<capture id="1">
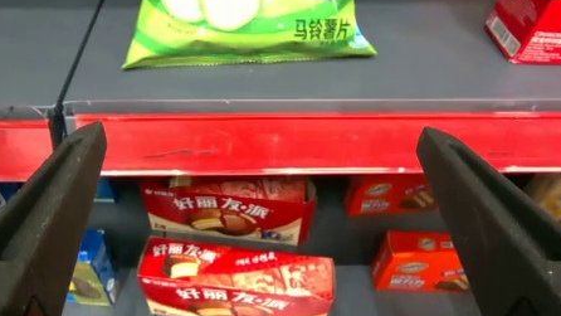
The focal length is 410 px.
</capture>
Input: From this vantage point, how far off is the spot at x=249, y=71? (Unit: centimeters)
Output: 28.6cm
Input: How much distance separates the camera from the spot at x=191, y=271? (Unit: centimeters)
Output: 51.2cm
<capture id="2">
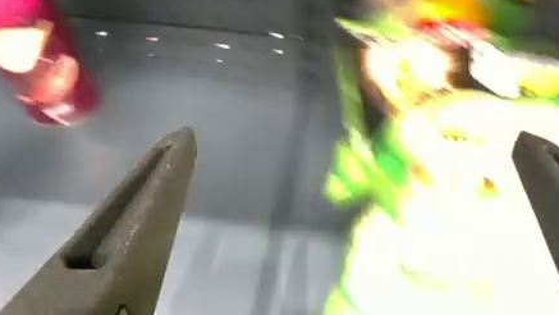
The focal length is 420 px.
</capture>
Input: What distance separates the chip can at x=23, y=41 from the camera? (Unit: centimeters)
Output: 35.8cm
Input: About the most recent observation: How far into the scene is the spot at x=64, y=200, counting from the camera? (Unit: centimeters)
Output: 37.2cm
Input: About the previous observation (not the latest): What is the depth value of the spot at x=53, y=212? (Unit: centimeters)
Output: 8.2cm
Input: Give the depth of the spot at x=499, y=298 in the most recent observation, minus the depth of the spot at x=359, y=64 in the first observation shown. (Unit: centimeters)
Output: -6.5cm
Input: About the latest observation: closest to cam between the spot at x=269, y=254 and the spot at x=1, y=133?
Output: the spot at x=269, y=254
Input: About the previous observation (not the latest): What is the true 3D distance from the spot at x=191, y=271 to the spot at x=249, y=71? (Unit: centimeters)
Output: 31.7cm
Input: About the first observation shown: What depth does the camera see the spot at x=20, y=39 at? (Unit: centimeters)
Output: 29.7cm
